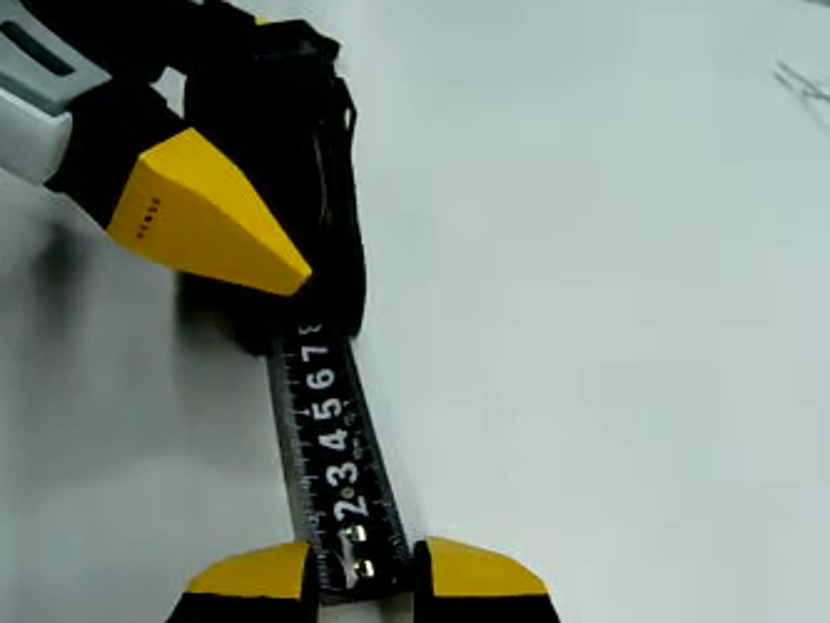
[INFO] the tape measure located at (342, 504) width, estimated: 22 mm
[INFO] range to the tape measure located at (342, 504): 114 mm
